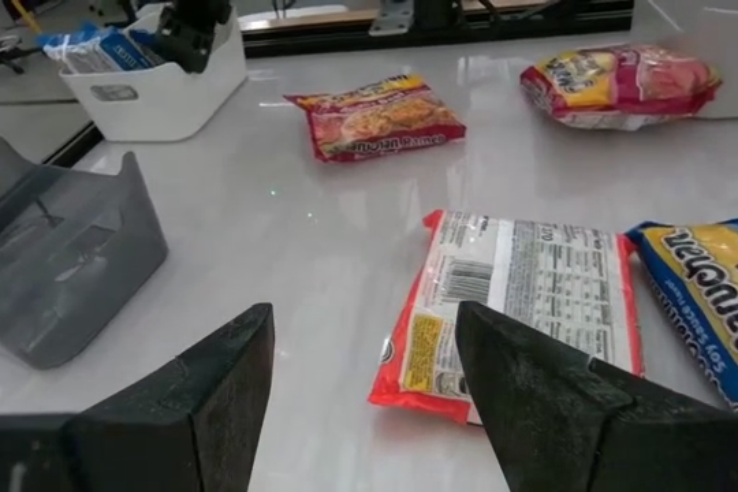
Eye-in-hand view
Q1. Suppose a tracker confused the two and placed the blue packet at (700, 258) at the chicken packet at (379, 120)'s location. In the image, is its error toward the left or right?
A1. Left.

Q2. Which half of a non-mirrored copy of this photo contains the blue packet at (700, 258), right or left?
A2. Right.

